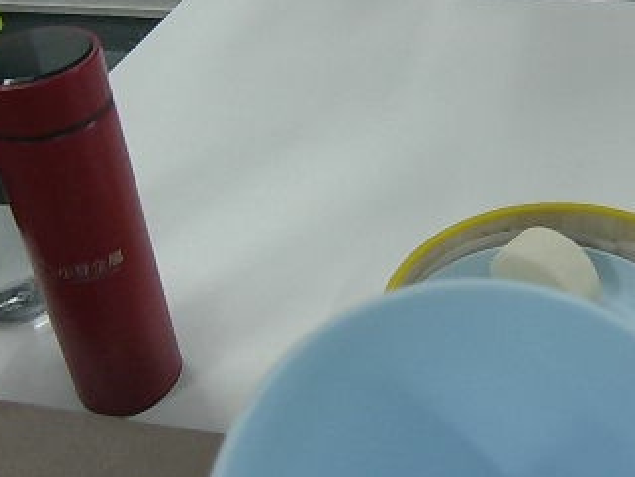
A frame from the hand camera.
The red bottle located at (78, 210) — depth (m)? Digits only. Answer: 0.473
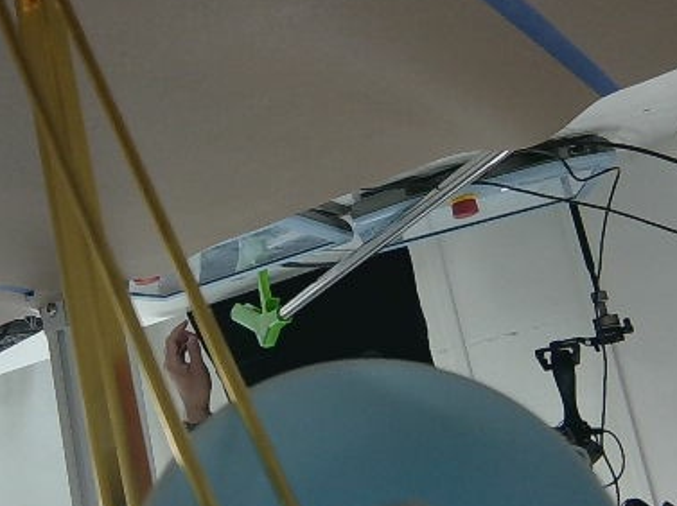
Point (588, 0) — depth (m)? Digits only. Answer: 0.322
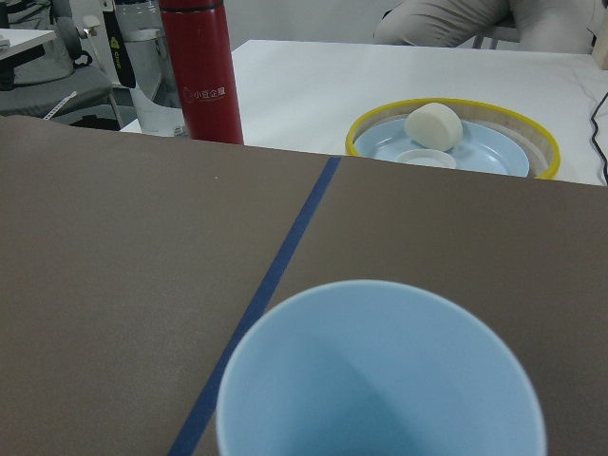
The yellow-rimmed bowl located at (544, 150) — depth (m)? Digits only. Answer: 0.464
